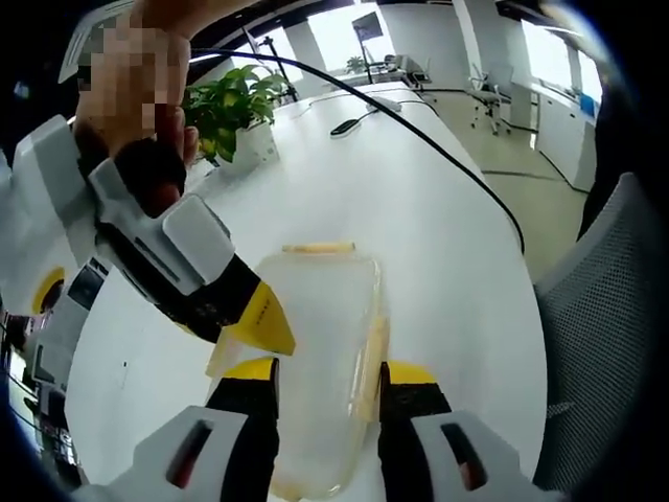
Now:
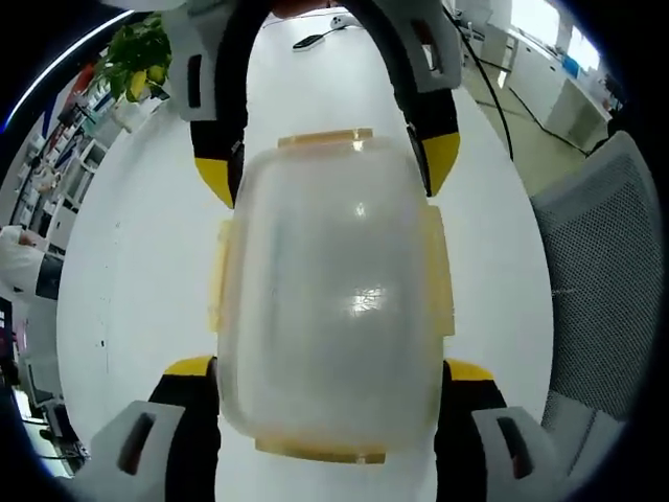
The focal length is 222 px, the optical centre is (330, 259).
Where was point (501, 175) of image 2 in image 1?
[503, 266]
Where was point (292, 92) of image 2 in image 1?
[322, 187]
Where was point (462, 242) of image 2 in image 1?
[448, 341]
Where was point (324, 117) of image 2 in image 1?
[344, 217]
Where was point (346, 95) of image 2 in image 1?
[367, 193]
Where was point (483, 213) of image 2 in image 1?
[476, 311]
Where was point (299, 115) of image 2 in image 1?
[324, 213]
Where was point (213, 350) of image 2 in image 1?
hidden
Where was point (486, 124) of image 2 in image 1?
[496, 211]
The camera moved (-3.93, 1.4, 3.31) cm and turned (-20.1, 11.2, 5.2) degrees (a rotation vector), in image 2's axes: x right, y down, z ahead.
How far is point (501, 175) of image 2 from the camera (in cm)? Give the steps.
In image 1: (503, 266)
Lens distortion: too large to triangulate
Depth ≈ 17.4 cm
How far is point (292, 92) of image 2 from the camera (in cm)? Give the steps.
In image 1: (322, 187)
Lens distortion: too large to triangulate
Depth ≈ 26.5 cm
